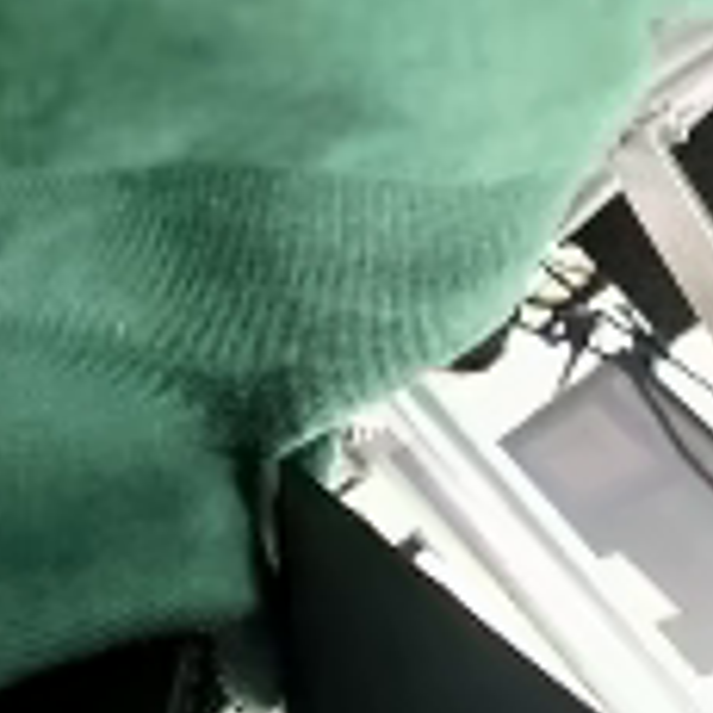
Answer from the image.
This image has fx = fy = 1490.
Checking pixel (604, 207) against pixel (455, 703), the one with less depth is pixel (455, 703).
Pixel (455, 703) and pixel (567, 641) sit about 24.1 cm from each other.
From the viewpoint of this photo, pixel (474, 685) is 11.7 cm away.
From the viewpoint, pixel (641, 313) is farther than pixel (567, 641) by approximately 33.9 cm.
From the viewpoint of this photo, pixel (697, 492) is 149.0 cm away.
The distance from pixel (641, 313) to pixel (697, 492) is 84.1 cm.
